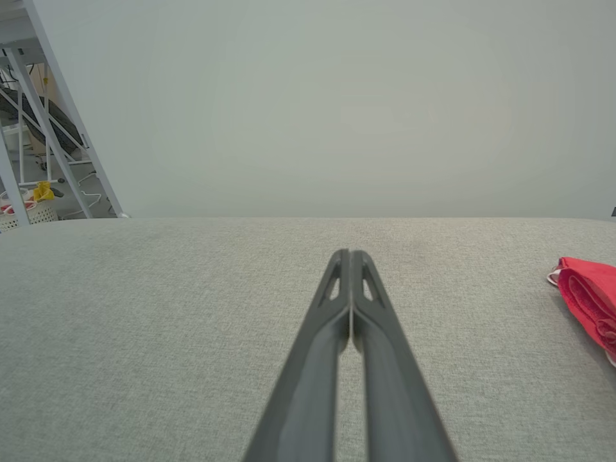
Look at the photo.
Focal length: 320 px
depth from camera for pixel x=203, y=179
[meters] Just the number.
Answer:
0.77
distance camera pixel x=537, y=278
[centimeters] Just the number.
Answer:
30
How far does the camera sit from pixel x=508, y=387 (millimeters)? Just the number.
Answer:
204
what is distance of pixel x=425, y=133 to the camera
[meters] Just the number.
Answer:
0.57
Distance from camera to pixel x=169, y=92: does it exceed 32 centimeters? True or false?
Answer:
true
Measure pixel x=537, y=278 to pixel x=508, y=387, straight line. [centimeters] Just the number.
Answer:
14
